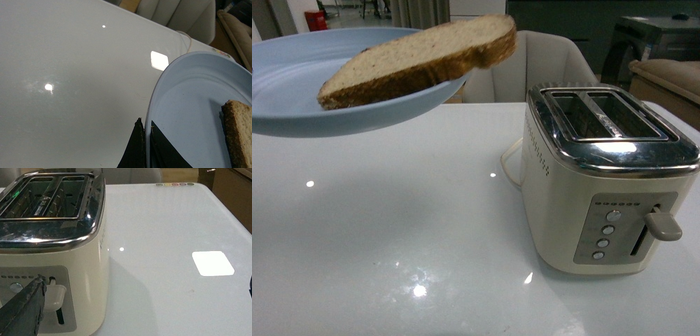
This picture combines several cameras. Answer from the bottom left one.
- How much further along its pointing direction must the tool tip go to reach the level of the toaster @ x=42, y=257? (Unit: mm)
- about 126mm
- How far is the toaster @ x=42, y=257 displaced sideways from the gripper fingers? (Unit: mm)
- left: 85mm
